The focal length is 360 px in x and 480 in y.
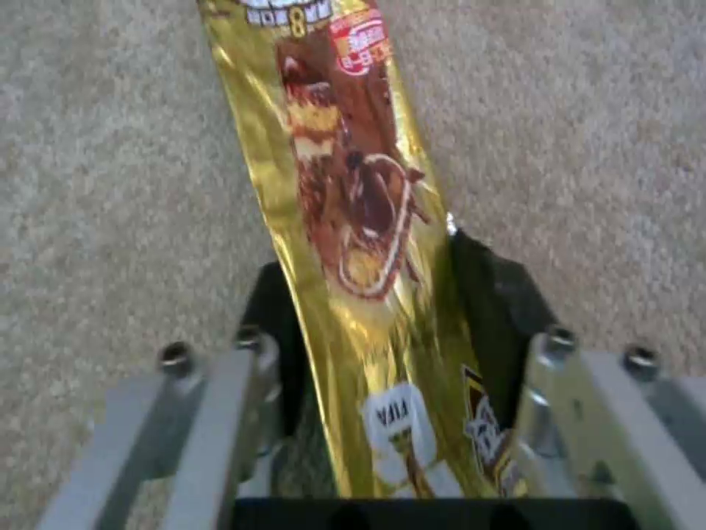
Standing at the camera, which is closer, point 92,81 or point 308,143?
point 308,143

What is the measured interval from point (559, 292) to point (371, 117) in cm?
7.4

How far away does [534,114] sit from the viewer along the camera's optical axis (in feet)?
0.453

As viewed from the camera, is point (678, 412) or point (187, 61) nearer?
point (678, 412)

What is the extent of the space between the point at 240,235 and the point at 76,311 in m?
0.052

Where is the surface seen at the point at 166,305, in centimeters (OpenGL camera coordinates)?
(-5.8, -0.9, -11.0)

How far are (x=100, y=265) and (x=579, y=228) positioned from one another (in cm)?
16.1

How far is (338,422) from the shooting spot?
95 millimetres

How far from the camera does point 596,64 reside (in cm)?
14.7

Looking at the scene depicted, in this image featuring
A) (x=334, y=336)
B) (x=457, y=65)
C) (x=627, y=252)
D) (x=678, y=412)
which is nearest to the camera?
(x=678, y=412)

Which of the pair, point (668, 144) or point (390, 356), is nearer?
point (390, 356)

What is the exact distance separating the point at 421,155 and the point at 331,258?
4.1cm

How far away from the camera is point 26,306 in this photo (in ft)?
0.362

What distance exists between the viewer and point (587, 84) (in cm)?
14.3

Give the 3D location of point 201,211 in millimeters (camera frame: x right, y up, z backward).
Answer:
(-52, 15, -122)

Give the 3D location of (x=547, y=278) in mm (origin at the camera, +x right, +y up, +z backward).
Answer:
(63, -3, -117)

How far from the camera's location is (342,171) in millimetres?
110

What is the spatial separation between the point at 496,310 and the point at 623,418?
1.39 inches

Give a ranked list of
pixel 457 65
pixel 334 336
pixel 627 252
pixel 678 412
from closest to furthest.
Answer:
pixel 678 412, pixel 334 336, pixel 627 252, pixel 457 65

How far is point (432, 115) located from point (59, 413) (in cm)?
14.2

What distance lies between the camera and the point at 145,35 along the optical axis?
151 millimetres

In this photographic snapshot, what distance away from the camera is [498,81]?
0.470ft

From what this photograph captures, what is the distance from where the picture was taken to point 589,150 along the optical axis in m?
0.132
